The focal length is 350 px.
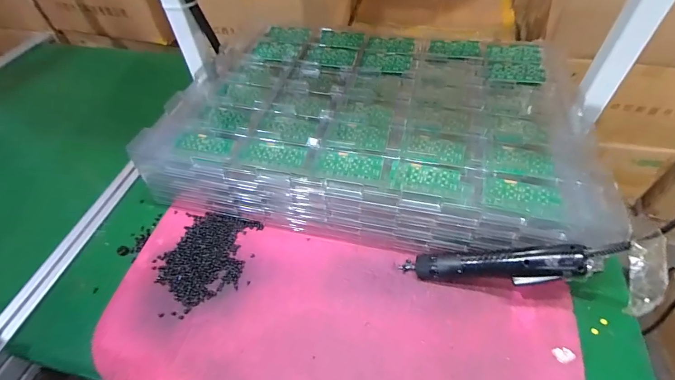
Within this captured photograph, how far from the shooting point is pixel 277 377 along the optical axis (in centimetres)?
41.9

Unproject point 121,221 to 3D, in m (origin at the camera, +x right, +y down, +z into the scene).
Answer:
(-0.365, 0.054, 0.585)

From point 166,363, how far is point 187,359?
2.7 cm

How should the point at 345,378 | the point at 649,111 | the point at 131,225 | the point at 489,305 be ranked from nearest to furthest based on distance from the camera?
the point at 345,378, the point at 489,305, the point at 131,225, the point at 649,111

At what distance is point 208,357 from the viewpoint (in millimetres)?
431

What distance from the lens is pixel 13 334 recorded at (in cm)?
48.7

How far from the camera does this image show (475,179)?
19.16 inches

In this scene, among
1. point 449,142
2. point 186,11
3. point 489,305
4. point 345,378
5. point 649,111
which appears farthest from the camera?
point 649,111

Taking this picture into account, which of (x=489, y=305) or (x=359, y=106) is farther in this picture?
(x=359, y=106)

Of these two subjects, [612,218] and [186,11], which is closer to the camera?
[612,218]

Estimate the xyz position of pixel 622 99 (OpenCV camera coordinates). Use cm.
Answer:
(84.0, -26.6, 101.9)

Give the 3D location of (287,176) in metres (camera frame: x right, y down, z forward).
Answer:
(-0.070, -0.019, 0.486)

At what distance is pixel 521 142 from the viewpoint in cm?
51.2

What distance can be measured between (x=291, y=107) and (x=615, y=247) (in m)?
0.491

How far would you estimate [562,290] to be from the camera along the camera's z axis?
46.1 centimetres

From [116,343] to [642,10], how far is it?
2.757 feet

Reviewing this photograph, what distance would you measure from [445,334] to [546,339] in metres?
0.123

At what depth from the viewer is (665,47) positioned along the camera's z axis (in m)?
0.866

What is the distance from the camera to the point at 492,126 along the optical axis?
0.538 metres

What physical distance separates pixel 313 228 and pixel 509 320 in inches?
11.58

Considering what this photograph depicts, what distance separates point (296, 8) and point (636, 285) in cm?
99.5

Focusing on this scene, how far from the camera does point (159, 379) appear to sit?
16.57 inches

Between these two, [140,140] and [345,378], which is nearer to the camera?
[345,378]
